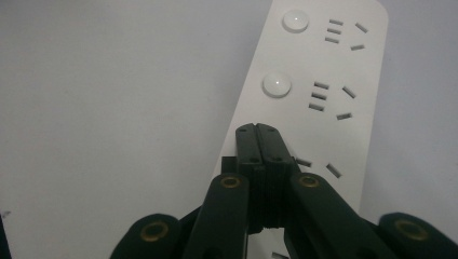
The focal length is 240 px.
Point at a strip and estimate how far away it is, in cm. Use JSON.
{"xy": [329, 65], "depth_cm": 12.6}
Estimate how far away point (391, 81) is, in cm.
15.9
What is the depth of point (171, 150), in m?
0.146
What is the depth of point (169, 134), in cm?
14.9
